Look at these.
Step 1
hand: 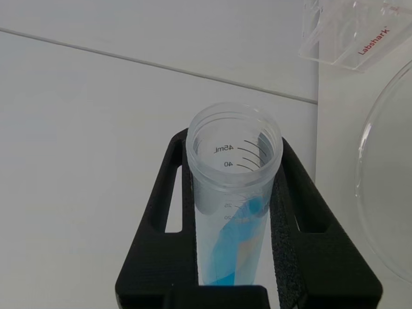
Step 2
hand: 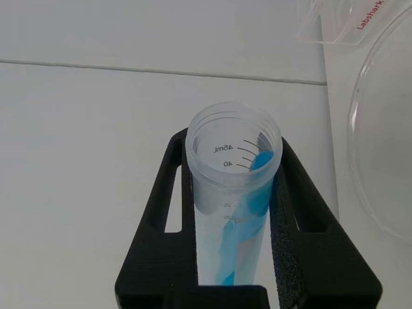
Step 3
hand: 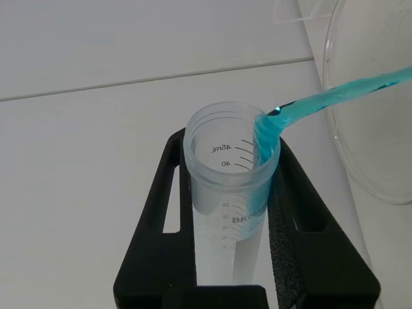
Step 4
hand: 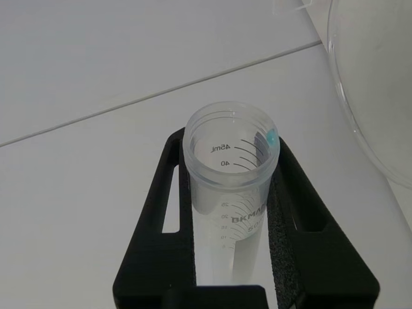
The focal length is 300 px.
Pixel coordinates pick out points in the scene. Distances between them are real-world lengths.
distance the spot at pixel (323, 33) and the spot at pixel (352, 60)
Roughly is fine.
About 7 centimetres apart.
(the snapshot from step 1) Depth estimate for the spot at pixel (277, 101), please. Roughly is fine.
Close to 41 centimetres.
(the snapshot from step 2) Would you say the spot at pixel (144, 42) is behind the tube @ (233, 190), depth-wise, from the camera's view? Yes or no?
Yes
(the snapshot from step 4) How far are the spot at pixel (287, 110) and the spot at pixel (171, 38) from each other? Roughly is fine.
It's about 20 centimetres.
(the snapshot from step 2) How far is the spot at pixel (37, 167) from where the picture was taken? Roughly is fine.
Estimated at 35 centimetres.
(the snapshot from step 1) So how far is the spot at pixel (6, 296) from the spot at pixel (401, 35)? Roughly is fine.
Roughly 44 centimetres.
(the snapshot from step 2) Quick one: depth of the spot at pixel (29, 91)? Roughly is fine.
About 37 centimetres.
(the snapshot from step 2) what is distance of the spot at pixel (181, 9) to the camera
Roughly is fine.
About 42 centimetres.
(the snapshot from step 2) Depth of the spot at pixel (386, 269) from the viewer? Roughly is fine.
Depth: 29 centimetres.
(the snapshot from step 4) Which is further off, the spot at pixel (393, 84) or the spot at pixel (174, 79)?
The spot at pixel (174, 79).
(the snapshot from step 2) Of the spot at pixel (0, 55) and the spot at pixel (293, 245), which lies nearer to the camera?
The spot at pixel (293, 245) is in front.
